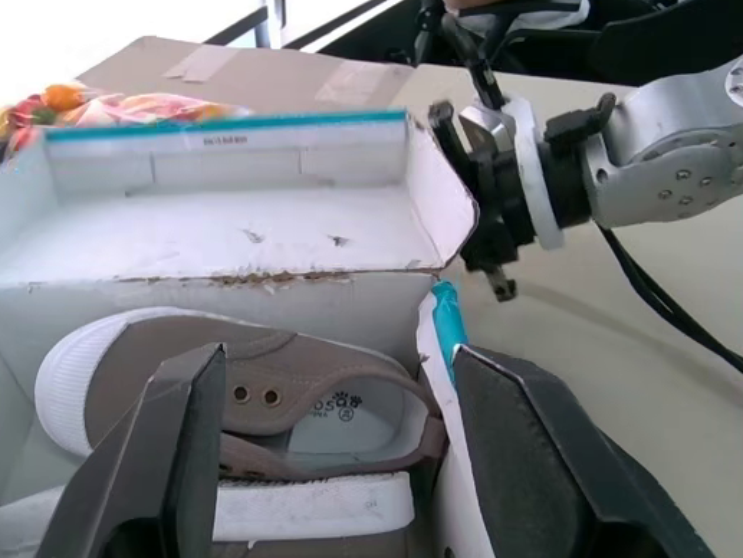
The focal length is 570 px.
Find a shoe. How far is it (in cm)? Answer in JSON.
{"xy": [315, 407], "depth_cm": 24.2}
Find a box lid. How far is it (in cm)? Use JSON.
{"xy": [312, 194], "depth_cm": 32.5}
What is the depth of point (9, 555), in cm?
24.3
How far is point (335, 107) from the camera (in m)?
0.597
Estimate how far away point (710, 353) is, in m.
0.317
